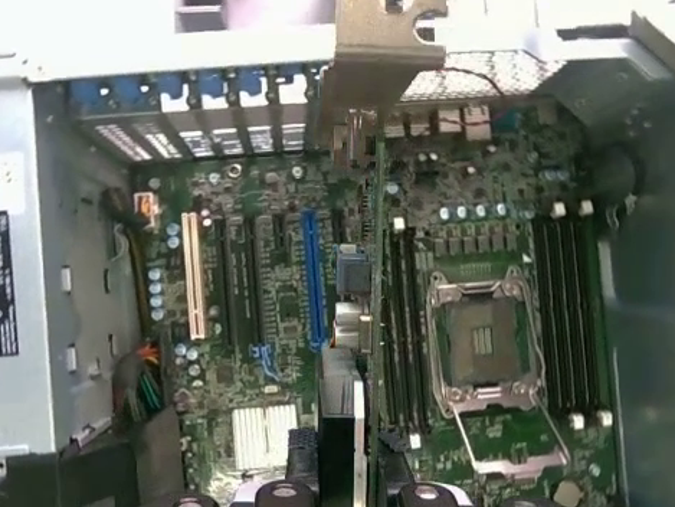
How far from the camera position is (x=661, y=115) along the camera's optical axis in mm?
332

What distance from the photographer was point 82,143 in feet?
1.01

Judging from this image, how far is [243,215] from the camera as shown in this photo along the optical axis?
397 mm

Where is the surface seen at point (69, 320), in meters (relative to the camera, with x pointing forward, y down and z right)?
(0.270, 0.033, -0.131)

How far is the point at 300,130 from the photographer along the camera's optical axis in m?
0.35

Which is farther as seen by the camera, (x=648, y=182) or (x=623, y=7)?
(x=648, y=182)

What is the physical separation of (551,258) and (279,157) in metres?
0.21

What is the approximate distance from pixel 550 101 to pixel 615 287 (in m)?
0.14

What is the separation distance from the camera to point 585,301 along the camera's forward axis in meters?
0.41

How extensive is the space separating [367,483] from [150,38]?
21.0cm

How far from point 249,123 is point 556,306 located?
24.9cm

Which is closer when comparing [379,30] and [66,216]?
[379,30]

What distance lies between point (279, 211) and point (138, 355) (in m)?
0.14

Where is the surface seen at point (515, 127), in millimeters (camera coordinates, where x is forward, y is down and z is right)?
(416, -91, 129)

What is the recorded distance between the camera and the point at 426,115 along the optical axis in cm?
39.6

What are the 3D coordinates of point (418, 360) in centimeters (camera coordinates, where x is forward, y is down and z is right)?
(39.7, 7.5, 5.6)

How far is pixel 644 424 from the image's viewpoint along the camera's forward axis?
0.37m

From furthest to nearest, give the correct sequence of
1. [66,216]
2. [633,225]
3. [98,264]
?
[633,225], [98,264], [66,216]

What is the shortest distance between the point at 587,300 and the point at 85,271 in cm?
33.5

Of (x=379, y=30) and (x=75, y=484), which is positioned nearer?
(x=379, y=30)

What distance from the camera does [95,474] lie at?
0.828ft

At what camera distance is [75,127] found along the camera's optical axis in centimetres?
29.6

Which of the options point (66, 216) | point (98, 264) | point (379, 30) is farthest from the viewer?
point (98, 264)
